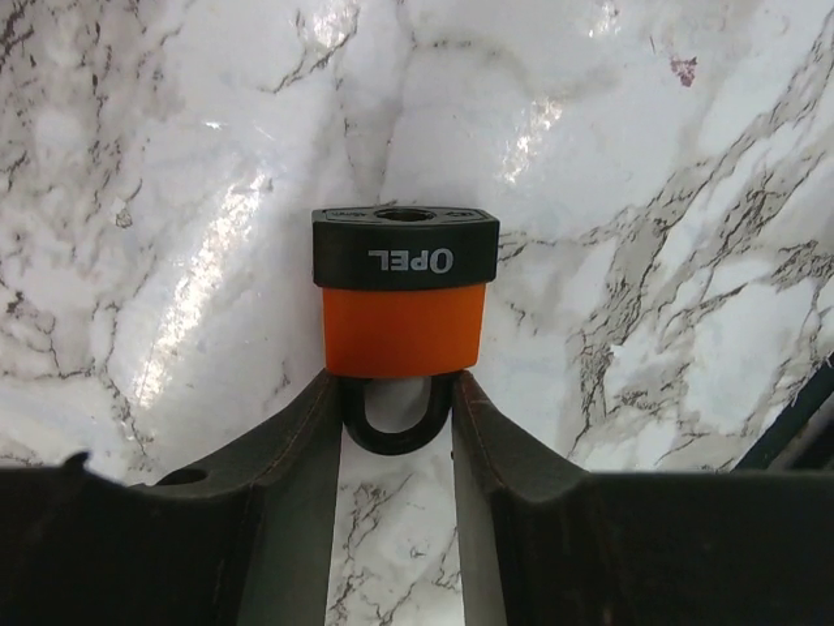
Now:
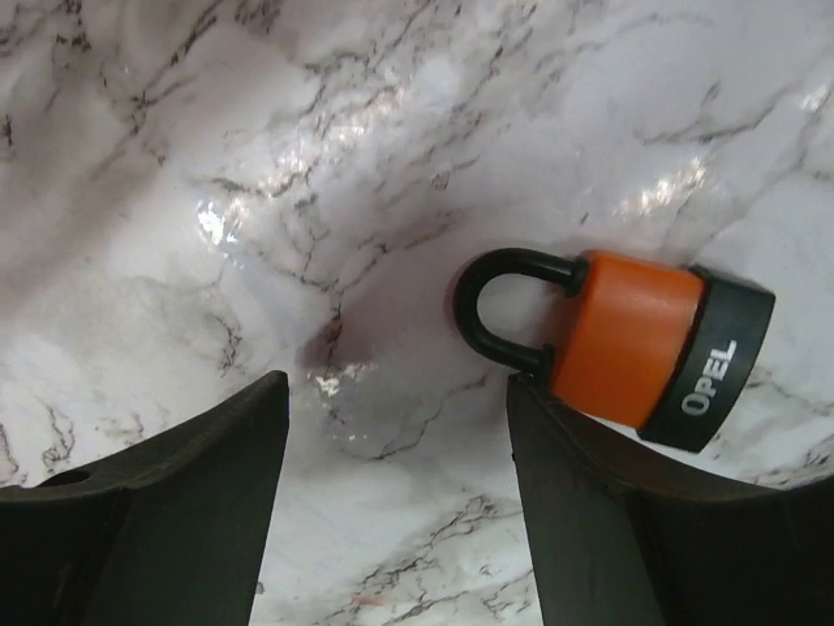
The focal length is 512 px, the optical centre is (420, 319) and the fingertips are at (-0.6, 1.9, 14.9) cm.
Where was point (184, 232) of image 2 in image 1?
out of view
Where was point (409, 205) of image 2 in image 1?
[111, 256]
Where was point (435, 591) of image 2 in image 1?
[387, 599]
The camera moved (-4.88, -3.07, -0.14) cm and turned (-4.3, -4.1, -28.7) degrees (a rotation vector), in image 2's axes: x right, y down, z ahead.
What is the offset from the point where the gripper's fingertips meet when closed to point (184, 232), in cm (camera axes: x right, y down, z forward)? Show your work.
Same point in image 1: out of view, so can't triangulate
Depth ≈ 14.6 cm
Right of the camera = (x - centre x) · depth / focal length = (184 - 420) · 14.6 / 512 = -6.7 cm
Down from the camera = (y - centre y) · depth / focal length = (232 - 319) · 14.6 / 512 = -2.5 cm
Offset = (right, down, depth) - fingertips = (-6.7, -2.5, 14.6) - (-0.6, 1.9, 14.9) = (-6.1, -4.4, -0.3) cm
If I closed now, would that point be between the fingertips? no
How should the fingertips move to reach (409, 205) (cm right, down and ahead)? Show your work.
Same point in image 1: (111, 256)
Lens distortion: small
Without the rotation = (111, 256) rotated by (4.3, 4.1, 28.7) degrees = (227, 90)
Shift in x = 227 - 409 = -182 px
Pixels from centre = 227 - 420 = -193 px
Depth = (focal length · move right - pixels from centre · move ahead) / shift = (512 · (-4.88) - (-193) · (-0.14)) / (-182) = (-2498.56 - 27.02) / (-182) = -2525.58 / (-182) = 13.9 cm
Right of the camera = (x - centre x) · depth / focal length = (409 - 420) · 13.9 / 512 = -0.3 cm
Down from the camera = (y - centre y) · depth / focal length = (205 - 319) · 13.9 / 512 = -3.1 cm
Offset = (right, down, depth) - fingertips = (-0.3, -3.1, 13.9) - (-0.6, 1.9, 14.9) = (0.3, -5.0, -1.0) cm
If I closed now, would that point be between the fingertips? no
